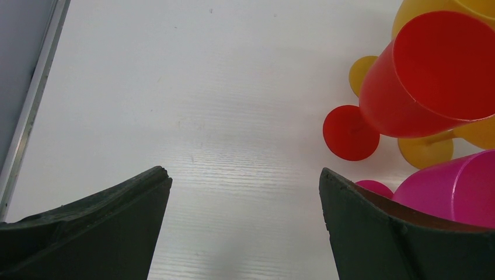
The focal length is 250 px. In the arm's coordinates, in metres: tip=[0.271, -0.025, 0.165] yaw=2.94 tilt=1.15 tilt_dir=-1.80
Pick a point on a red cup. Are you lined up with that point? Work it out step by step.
Red cup: at (428, 87)
Where the gripper would land if lowered straight down: (240, 190)
Gap right in the image ≈ 0.154 m
Gap up in the image ≈ 0.076 m
Image right, in the arm's axes = (cos(yaw), sin(yaw)) = (cos(2.94), sin(2.94)) = (-0.980, 0.200)
Image up, in the arm's axes = (-sin(yaw), cos(yaw)) = (-0.200, -0.980)
Move = gap right · image right + gap up · image up = 0.154 · (-0.980, 0.200) + 0.076 · (-0.200, -0.980) = (-0.166, -0.044) m
Goal = tip + move = (0.271, -0.025) + (-0.166, -0.044) = (0.105, -0.069) m
Distance to move = √((-0.166)² + (-0.044)²) = 0.172 m
Lined up (within 0.02 m)? 0.172 ≥ 0.02, so no
